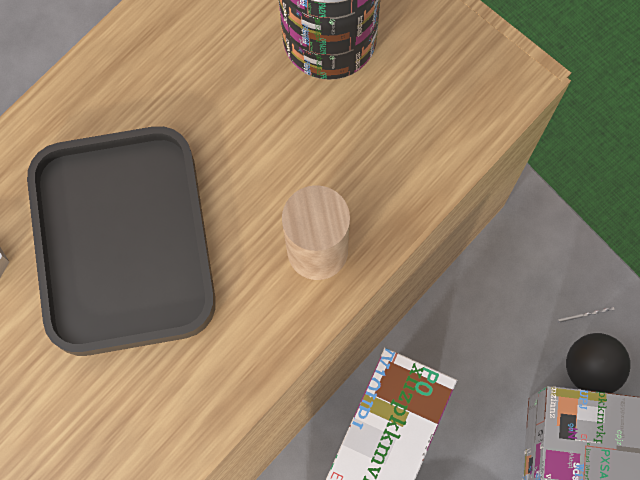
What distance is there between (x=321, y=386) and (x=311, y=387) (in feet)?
0.182

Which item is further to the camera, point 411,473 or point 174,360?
point 411,473

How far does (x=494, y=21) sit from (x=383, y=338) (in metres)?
0.355

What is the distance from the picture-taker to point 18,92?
1.076m

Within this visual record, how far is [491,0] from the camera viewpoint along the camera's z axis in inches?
79.13

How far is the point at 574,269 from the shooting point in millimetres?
1023

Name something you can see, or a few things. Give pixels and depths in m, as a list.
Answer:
- cylinder [316, 231]: 0.638 m
- ball [598, 363]: 0.944 m

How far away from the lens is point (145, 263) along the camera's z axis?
2.337ft

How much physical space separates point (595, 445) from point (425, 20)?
38.3 cm

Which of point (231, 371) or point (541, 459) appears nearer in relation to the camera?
point (231, 371)

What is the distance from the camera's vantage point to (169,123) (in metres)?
0.741

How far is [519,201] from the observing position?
1041 millimetres

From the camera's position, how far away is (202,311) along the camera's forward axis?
69.0 cm

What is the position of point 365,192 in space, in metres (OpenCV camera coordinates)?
(0.031, -0.032, 0.726)

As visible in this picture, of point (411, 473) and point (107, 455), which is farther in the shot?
point (411, 473)

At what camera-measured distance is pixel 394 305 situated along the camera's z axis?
867 millimetres

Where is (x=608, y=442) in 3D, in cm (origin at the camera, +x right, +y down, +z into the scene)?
(23.9, 16.8, 89.0)

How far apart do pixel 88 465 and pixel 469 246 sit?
47.4 cm
